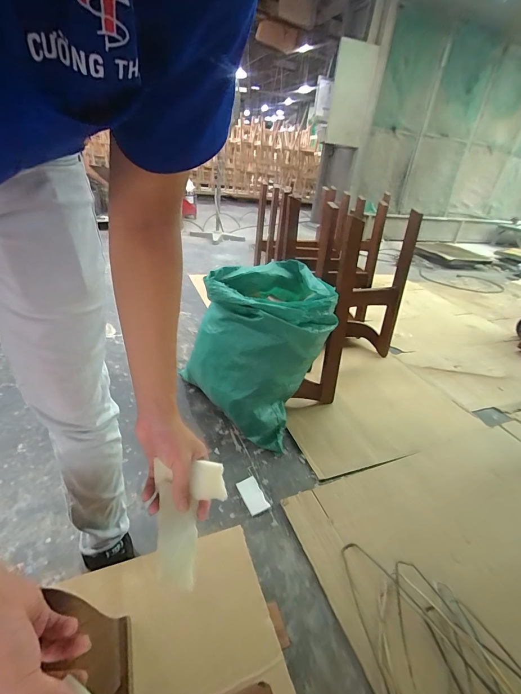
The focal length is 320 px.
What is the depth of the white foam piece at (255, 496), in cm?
96.6
